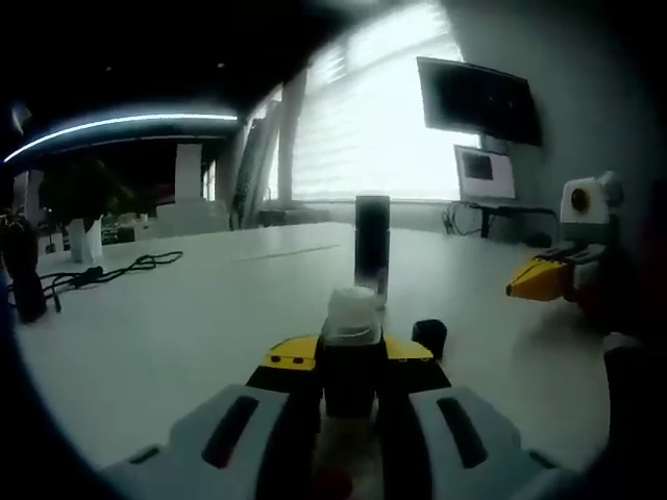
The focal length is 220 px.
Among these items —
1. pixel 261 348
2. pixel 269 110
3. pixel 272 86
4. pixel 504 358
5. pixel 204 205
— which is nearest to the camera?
pixel 504 358

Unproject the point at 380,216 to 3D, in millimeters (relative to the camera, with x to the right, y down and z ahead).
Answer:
(41, -25, 221)

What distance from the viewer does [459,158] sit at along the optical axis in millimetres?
788

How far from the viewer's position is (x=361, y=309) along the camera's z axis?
0.096 meters

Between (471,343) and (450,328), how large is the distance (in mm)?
32

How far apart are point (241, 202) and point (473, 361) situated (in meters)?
2.551

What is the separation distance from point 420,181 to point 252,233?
3.316ft

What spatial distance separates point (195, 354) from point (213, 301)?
0.123 meters

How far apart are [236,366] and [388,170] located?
4.889 ft

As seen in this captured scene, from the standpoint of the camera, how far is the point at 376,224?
22.2cm

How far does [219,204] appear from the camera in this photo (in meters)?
1.271

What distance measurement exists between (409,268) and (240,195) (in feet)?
7.903

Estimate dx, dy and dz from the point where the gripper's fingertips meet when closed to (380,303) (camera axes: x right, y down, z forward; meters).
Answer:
(0.047, 0.021, 0.115)

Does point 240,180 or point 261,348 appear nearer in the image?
point 261,348

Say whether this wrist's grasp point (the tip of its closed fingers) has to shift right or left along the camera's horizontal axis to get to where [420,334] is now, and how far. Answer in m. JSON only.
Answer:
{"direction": "right", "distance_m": 0.061}

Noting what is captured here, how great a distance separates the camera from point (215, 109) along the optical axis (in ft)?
10.387

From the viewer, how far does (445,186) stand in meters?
1.154

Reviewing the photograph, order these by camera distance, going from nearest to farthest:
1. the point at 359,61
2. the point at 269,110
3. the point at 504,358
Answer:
the point at 504,358
the point at 359,61
the point at 269,110

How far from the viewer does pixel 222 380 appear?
0.124 m

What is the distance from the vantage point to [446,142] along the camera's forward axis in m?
1.094

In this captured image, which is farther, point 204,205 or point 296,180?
point 296,180

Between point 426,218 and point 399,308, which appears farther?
point 426,218

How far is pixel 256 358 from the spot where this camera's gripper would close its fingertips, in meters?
0.092

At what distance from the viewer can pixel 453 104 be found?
0.698 m

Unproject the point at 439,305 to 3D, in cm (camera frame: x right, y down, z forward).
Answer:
(11.8, 7.9, 23.9)

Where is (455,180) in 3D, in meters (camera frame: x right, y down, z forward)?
(0.650, -0.338, 1.096)

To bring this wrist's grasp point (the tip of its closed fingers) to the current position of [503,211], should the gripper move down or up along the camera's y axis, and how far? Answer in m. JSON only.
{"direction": "up", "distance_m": 0.148}
